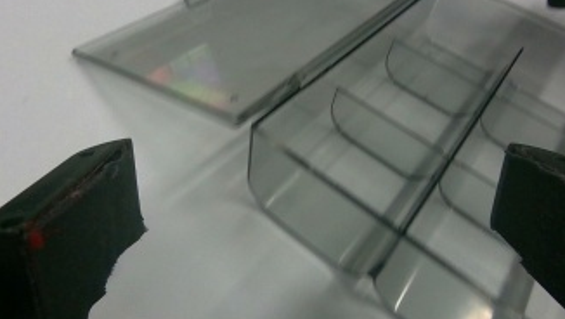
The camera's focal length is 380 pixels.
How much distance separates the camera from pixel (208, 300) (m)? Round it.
0.14
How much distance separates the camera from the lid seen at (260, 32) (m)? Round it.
0.24
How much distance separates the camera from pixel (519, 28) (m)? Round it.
0.23
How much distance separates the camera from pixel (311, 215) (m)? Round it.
0.14
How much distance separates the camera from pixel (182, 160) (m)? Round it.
0.17
